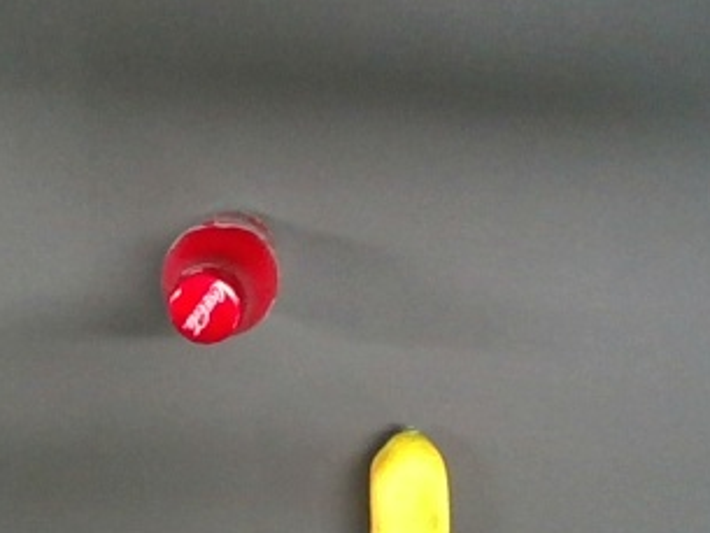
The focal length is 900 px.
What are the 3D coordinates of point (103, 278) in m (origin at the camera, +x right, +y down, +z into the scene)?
(-0.142, 0.007, 0.498)

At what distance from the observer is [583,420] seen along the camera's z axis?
0.53 m

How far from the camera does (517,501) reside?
1.749ft

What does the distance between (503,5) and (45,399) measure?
338 millimetres

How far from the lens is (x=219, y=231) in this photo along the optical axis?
0.39m

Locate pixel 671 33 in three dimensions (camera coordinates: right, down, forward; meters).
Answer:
(0.171, -0.126, 0.509)

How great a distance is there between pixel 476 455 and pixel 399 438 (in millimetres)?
58

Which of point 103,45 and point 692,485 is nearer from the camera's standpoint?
point 103,45

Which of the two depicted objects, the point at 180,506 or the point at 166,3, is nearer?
the point at 166,3

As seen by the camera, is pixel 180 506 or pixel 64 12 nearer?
pixel 64 12

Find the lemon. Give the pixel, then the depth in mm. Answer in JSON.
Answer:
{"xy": [410, 503], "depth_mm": 479}

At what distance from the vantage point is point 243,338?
1.669 ft

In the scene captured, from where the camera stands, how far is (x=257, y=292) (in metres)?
0.37

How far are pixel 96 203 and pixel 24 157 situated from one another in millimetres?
47

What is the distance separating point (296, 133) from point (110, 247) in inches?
4.80

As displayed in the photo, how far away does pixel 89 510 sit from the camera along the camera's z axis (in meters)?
0.51

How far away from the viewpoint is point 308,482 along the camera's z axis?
522 mm

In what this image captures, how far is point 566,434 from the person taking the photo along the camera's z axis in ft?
1.74
